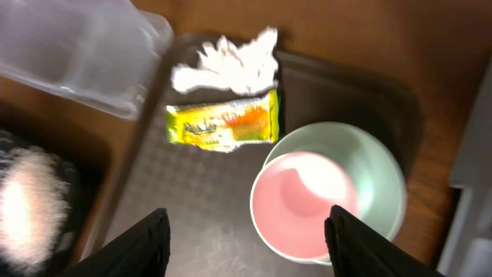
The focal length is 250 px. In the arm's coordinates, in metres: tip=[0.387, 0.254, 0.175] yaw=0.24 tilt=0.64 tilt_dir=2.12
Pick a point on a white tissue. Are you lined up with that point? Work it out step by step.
White tissue: at (238, 69)
Going straight down, the gripper lands at: (272, 205)
Error right in the picture: about -0.043 m
Error up in the picture: about 0.143 m
Picture right, in the arm's axes = (cos(yaw), sin(yaw)) = (cos(0.24), sin(0.24)) = (0.971, 0.238)
Picture up, in the arm's axes = (-sin(yaw), cos(yaw)) = (-0.238, 0.971)
Move = error right * picture right + error up * picture up = -0.043 * (0.971, 0.238) + 0.143 * (-0.238, 0.971) = (-0.076, 0.129) m
Target = tip + move = (0.387, 0.254) + (-0.076, 0.129) = (0.311, 0.383) m
Distance to move = sqrt((-0.076)^2 + 0.129^2) = 0.150 m
Lined up (within 0.02 m)? 0.150 >= 0.02, so no
